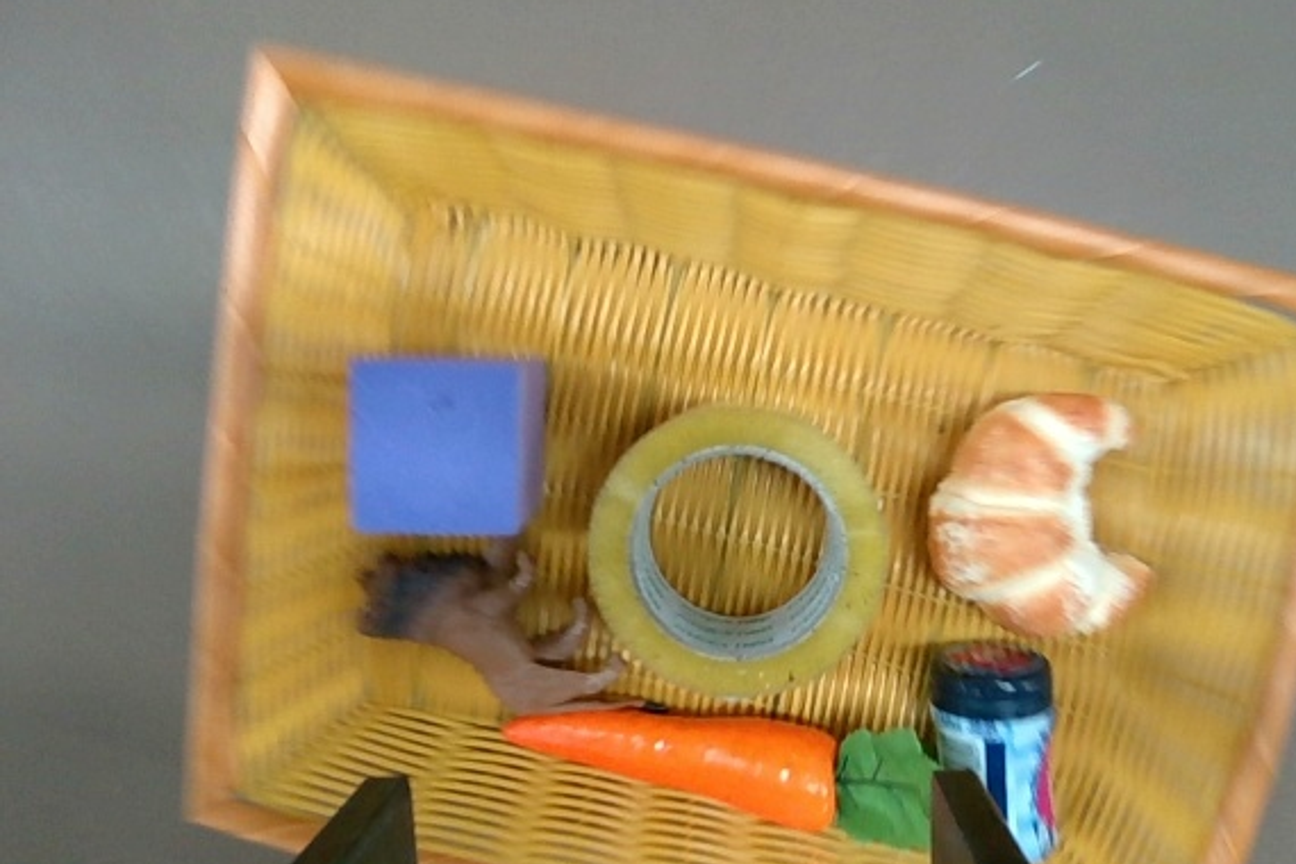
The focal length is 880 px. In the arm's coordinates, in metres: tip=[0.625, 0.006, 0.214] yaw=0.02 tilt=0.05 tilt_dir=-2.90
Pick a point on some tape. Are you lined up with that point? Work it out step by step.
Tape: at (710, 653)
Where the gripper would land: (726, 542)
Error right in the picture ≈ -0.004 m
Error up in the picture ≈ -0.032 m
Picture right, in the arm's axes = (cos(yaw), sin(yaw)) = (cos(0.02), sin(0.02)) = (1.000, 0.020)
Picture up, in the arm's axes = (-sin(yaw), cos(yaw)) = (-0.020, 1.000)
Move = error right · picture right + error up · picture up = -0.004 · (1.000, 0.020) + (-0.032) · (-0.020, 1.000) = (-0.003, -0.032) m
Goal = tip + move = (0.625, 0.006) + (-0.003, -0.032) = (0.622, -0.026) m
Length of the move = √((-0.003)² + (-0.032)²) = 0.032 m
Lined up (within 0.02 m)? 0.032 ≥ 0.02, so no
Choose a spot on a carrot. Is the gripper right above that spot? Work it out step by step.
Carrot: at (765, 767)
Where the gripper would land: (726, 542)
Error right in the picture ≈ 0.016 m
Error up in the picture ≈ -0.085 m
Picture right, in the arm's axes = (cos(yaw), sin(yaw)) = (cos(0.02), sin(0.02)) = (1.000, 0.020)
Picture up, in the arm's axes = (-sin(yaw), cos(yaw)) = (-0.020, 1.000)
Move = error right · picture right + error up · picture up = 0.016 · (1.000, 0.020) + (-0.085) · (-0.020, 1.000) = (0.018, -0.085) m
Goal = tip + move = (0.625, 0.006) + (0.018, -0.085) = (0.643, -0.079) m
Length of the move = √(0.018² + (-0.085)²) = 0.087 m
Lined up (within 0.02 m)? 0.087 ≥ 0.02, so no
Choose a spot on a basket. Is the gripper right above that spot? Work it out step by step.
Basket: at (417, 217)
Where the gripper would land: (726, 542)
Error right in the picture ≈ -0.119 m
Error up in the picture ≈ 0.135 m
Picture right, in the arm's axes = (cos(yaw), sin(yaw)) = (cos(0.02), sin(0.02)) = (1.000, 0.020)
Picture up, in the arm's axes = (-sin(yaw), cos(yaw)) = (-0.020, 1.000)
Move = error right · picture right + error up · picture up = -0.119 · (1.000, 0.020) + 0.135 · (-0.020, 1.000) = (-0.122, 0.133) m
Goal = tip + move = (0.625, 0.006) + (-0.122, 0.133) = (0.503, 0.139) m
Length of the move = √((-0.122)² + 0.133²) = 0.180 m
Lined up (within 0.02 m)? 0.180 ≥ 0.02, so no
